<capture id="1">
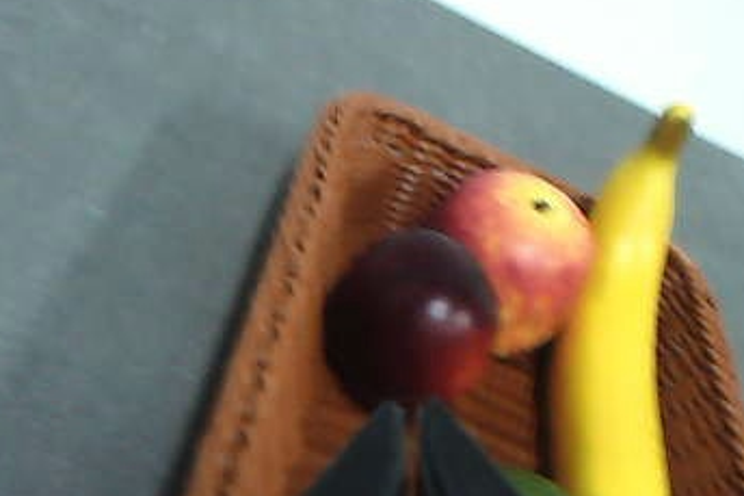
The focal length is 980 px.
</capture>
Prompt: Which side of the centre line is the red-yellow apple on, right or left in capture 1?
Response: Right

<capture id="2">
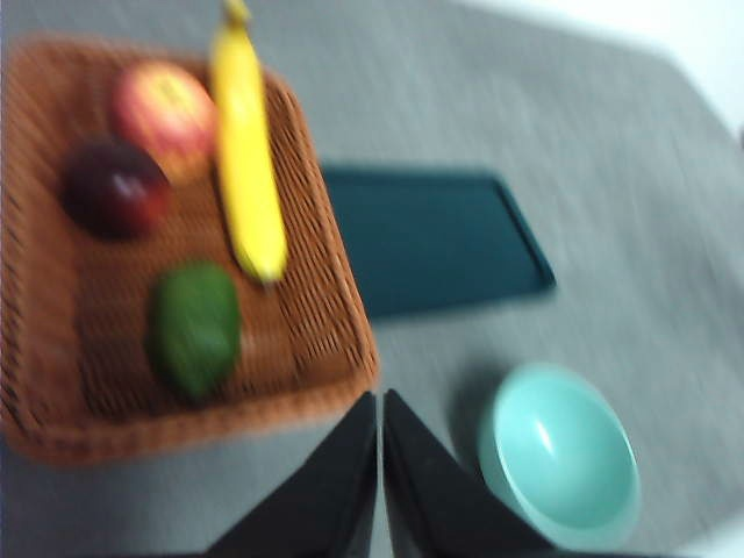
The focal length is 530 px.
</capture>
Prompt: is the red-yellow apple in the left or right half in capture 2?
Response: Left

